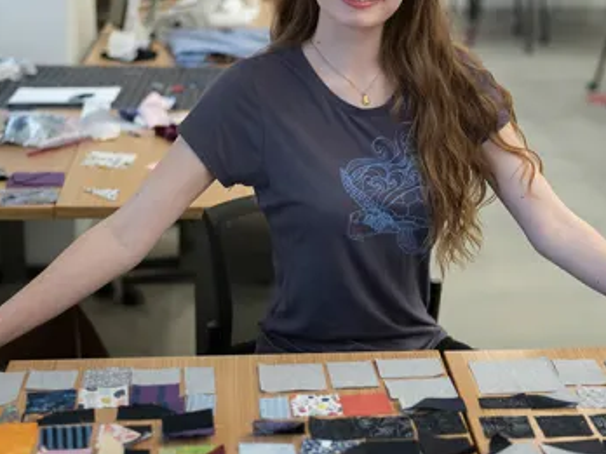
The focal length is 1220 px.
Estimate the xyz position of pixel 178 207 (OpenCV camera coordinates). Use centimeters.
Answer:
(-19, -3, 191)

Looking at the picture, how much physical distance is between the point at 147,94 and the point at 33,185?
2.53ft

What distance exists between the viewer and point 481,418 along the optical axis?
1609 millimetres

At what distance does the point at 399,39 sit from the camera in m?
2.00

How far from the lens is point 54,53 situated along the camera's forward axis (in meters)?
3.77

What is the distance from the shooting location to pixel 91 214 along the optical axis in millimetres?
2525

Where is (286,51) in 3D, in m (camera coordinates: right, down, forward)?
(-0.03, -0.29, 2.03)

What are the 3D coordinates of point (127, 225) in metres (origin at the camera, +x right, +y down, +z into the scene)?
(-0.27, 0.00, 1.86)

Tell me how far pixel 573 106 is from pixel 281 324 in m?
4.76

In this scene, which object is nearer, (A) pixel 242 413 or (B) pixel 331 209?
(A) pixel 242 413

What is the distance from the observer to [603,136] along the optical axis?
5.89 m

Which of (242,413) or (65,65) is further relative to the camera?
(65,65)

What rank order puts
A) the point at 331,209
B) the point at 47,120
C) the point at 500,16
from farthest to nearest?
the point at 500,16 → the point at 47,120 → the point at 331,209

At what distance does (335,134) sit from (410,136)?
0.12m

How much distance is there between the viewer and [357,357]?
178 centimetres

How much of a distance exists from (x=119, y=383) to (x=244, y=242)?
1.07m

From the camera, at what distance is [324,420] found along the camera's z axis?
1.59 m

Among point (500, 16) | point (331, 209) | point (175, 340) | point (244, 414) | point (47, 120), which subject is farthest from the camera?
point (500, 16)

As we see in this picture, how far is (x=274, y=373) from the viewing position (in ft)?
5.66

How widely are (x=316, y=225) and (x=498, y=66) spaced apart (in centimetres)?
585

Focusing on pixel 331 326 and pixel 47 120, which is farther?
pixel 47 120

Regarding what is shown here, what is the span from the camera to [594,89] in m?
6.86

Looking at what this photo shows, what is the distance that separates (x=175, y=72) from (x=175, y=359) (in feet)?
6.45
